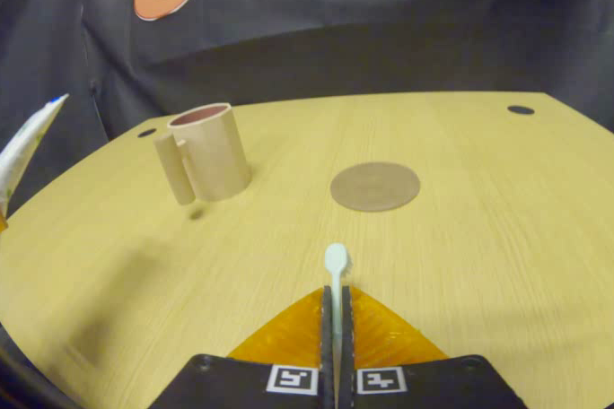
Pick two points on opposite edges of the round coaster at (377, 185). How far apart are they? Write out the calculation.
True size ≈ 9.2 cm
Opposite edges: (330, 187), (419, 187)
Size in pixels = 419 - 330 = 89 px
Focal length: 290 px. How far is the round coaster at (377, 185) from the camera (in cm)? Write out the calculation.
Distance = focal length * true size / size in pixels = 290 * 9.2 / 89 = 30.0 cm
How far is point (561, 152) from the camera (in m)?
0.305
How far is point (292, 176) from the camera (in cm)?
33.1
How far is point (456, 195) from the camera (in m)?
0.263
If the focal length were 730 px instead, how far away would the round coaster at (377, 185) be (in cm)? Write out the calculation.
Distance = focal length * true size / size in pixels = 730 * 9.2 / 89 = 75.5 cm
